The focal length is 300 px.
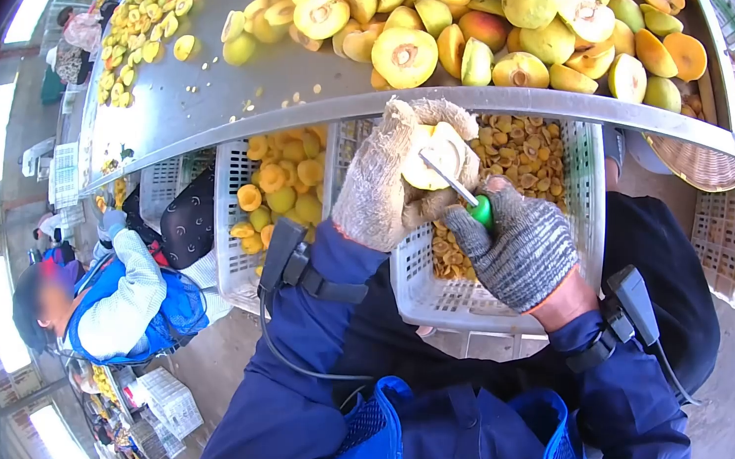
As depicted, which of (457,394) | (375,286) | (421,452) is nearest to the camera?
(421,452)

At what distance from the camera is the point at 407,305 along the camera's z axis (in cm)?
53.8

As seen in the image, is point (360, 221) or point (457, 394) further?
point (457, 394)

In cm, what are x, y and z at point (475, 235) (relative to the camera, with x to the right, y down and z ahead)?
(8.4, 0.4, 22.5)

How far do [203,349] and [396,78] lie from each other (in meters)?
1.666

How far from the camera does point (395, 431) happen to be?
221 millimetres

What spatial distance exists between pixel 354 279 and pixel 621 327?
24.7 cm

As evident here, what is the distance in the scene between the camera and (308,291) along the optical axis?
0.289 meters

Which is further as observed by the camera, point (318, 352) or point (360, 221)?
point (318, 352)

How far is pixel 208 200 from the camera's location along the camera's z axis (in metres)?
0.726

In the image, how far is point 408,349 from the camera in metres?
0.397

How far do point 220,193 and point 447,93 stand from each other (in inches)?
24.87

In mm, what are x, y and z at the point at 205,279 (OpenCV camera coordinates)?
(-494, 139, 816)

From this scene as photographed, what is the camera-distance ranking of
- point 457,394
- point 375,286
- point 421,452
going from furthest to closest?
point 375,286, point 457,394, point 421,452

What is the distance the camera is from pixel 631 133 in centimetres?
47.7

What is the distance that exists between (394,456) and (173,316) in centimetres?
85.5

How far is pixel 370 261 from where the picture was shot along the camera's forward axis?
11.12 inches

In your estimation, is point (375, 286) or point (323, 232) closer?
point (323, 232)

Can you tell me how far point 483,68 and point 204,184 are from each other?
0.717 meters

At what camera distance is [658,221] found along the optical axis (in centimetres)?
32.8

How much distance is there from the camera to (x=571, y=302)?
0.660 ft

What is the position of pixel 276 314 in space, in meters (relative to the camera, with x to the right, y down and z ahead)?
(-0.102, 0.092, 0.317)

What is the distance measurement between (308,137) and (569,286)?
59.0cm
